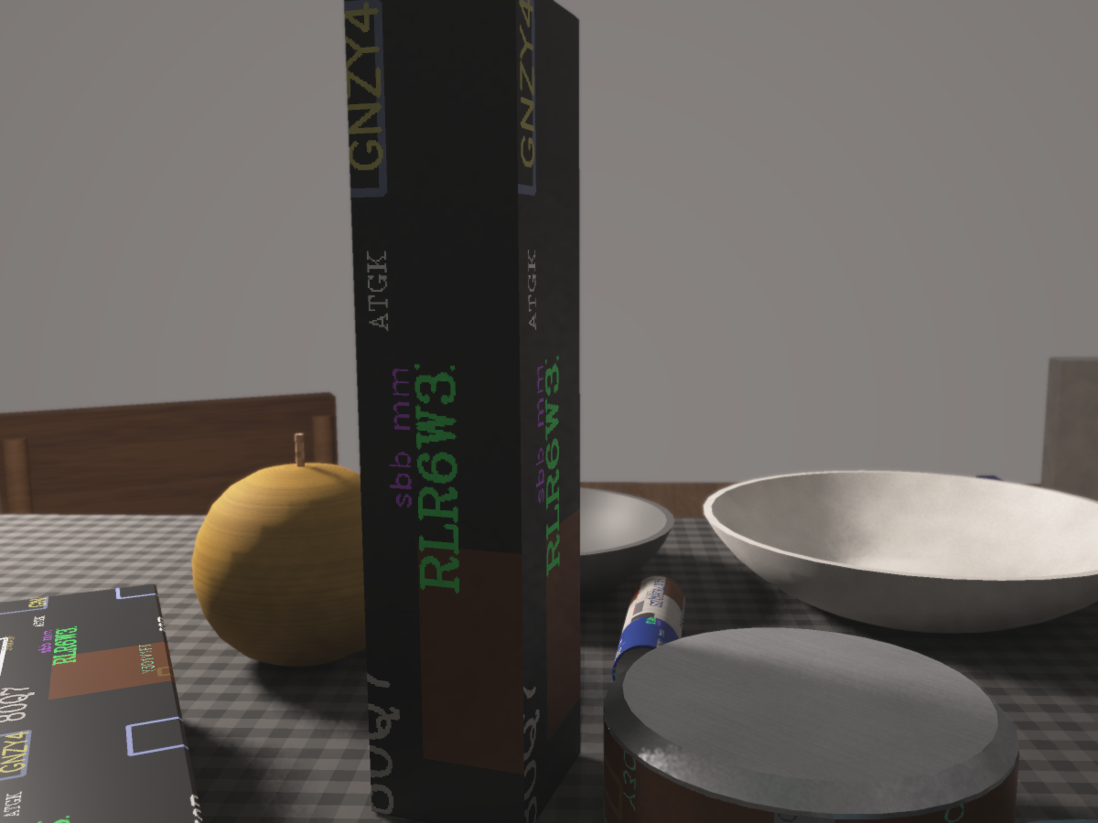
Please report the distance between the lens and the bowl at (915, 541).
=> ~17.1 inches.
How distant is the bowl at (915, 541) from the can at (802, 734)?
=> ~10.0 inches.
Could you figure out which of the can at (802, 734) and the point at (88, 656) is farther away?
=> The point at (88, 656).
distance from camera to the point at (326, 811)?
=> ~9.6 inches.
In this picture, how far from the camera is the point at (405, 252)?
=> ~8.6 inches.
Is the point at (779, 690) or is the point at (913, 759) the farther one from the camera?
=> The point at (779, 690).
Work out how far the point at (541, 350) is from the camera's viewpoint.
=> ~8.9 inches.
How far does the point at (511, 370) lie from the point of view of this shot?
=> ~8.5 inches.
